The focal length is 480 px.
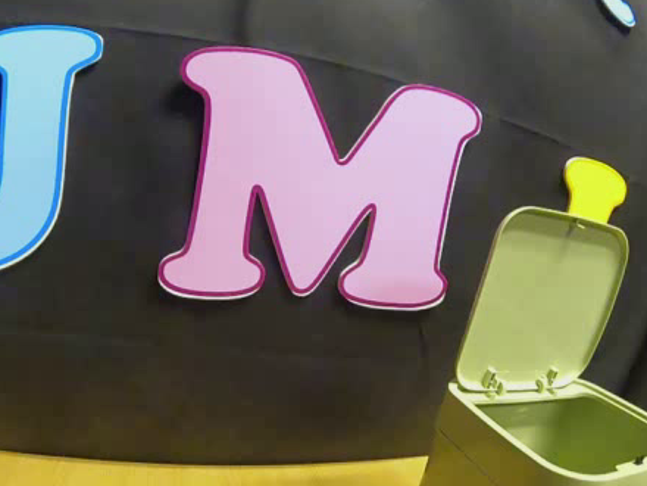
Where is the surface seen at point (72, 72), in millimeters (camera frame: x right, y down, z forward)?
(-238, -207, 402)

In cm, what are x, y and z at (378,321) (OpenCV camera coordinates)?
(7.3, 11.1, 59.2)

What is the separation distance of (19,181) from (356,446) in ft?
1.981

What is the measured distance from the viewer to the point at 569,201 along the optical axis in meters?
0.641

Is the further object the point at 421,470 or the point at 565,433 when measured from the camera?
the point at 421,470

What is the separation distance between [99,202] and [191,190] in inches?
3.85

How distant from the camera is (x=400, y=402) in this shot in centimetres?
64.5

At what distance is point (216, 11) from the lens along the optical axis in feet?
1.472

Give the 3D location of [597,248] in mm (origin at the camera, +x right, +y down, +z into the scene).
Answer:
(294, -6, 440)

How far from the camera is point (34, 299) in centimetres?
44.2

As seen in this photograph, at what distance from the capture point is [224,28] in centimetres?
45.4

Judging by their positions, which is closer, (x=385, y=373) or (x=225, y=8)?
(x=225, y=8)

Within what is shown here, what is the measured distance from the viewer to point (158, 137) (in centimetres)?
45.0

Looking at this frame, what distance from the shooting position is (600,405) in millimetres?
437

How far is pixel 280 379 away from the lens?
1.874ft

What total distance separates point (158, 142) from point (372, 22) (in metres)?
0.302

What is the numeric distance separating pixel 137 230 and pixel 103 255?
0.158 feet

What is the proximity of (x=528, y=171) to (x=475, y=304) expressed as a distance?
0.969 ft

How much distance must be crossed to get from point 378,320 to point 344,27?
0.405m

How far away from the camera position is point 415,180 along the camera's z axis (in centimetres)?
55.8

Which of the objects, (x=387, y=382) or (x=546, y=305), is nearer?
(x=546, y=305)
